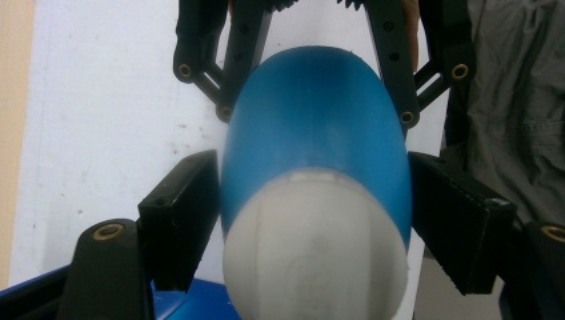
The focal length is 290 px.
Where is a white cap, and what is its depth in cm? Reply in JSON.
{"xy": [316, 266], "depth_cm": 4.8}
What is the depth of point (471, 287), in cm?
8.4
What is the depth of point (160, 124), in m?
0.344
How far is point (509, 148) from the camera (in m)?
0.409
